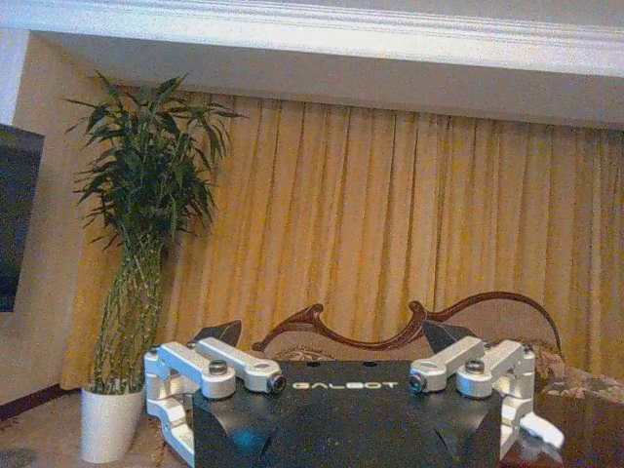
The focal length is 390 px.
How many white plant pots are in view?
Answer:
One
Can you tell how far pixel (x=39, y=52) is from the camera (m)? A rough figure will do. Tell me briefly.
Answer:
2.3 m or so.
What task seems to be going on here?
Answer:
No clear task; the gripper seems idle
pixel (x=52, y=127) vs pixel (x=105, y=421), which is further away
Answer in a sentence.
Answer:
Pixel (x=52, y=127) sits farther back.
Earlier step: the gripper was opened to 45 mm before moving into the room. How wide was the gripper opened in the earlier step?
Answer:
45 mm
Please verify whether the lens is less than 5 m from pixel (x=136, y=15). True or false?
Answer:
true
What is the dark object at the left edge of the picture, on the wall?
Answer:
A flat screen, likely a TV
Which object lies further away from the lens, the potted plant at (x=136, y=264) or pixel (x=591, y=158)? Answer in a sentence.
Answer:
The more distant is pixel (x=591, y=158).
